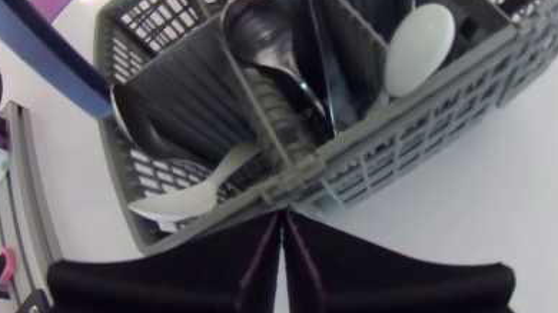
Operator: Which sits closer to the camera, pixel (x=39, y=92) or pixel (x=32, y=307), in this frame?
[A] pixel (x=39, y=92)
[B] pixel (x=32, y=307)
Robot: B
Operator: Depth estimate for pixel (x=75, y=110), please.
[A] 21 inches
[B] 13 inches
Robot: B
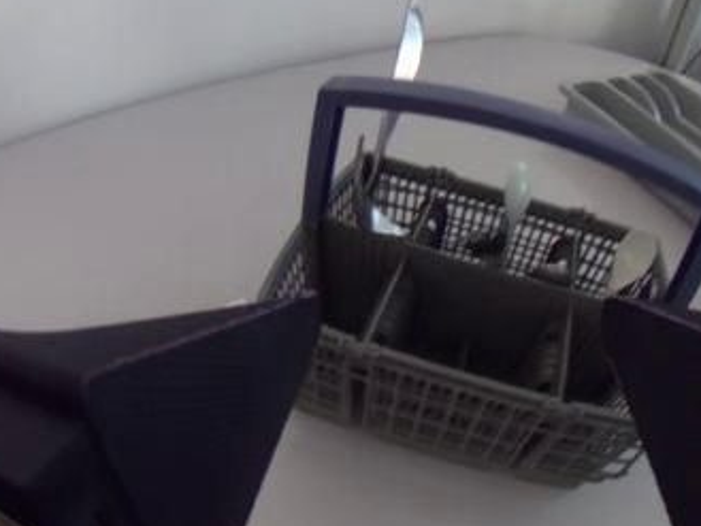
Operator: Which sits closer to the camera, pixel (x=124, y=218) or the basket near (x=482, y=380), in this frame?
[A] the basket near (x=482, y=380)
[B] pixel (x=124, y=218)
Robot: A
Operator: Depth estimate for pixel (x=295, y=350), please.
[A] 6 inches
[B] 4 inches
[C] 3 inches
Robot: B
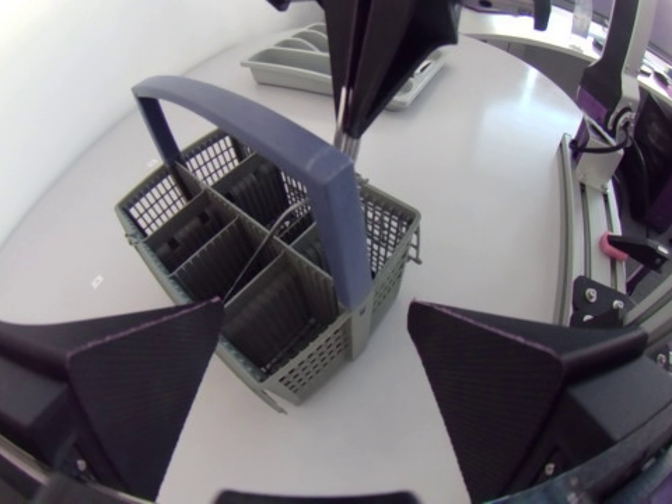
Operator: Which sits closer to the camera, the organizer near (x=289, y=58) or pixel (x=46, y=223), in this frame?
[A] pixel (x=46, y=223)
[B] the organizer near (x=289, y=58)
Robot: A
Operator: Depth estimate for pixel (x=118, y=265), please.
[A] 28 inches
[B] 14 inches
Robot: B
